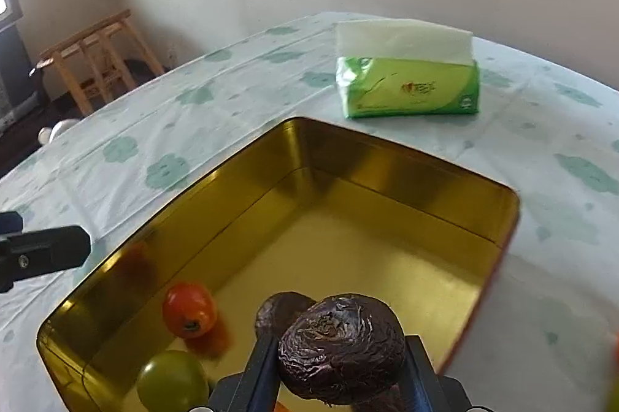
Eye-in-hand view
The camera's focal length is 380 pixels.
(1) If you measured both the red tomato at [187, 308] and the green tissue pack, which would turn out narrower?
Solution: the red tomato
(2) On the image's horizontal axis, does the green tomato at [170, 386] fall left or right of the green tissue pack?
Solution: left
(3) Left or right: which way does the green tomato at [170, 386] travel to reach the dark wrinkled fruit at [340, 352] in this shot?
Solution: right
(4) In terms of the image's left and right, which way does the red tomato at [187, 308] go to reach the green tissue pack?
Solution: right
